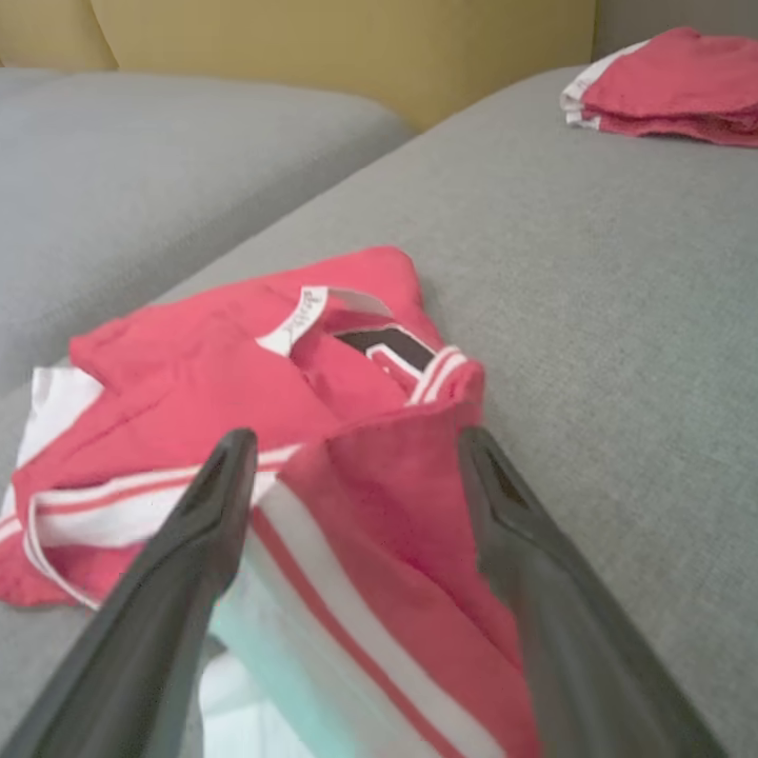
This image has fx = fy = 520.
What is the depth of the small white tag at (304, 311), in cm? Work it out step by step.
True size ≈ 3.5 cm
Opposite edges: (270, 350), (326, 287)
Size in the image = sqrt((326 - 270)^2 + (350 - 287)^2) = 84 px
Distance from the camera = focal length * true size / size in the image = 520 * 3.5 / 84 = 21.7 cm
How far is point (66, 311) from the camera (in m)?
0.460
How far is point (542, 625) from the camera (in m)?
0.068
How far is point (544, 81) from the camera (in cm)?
52.5
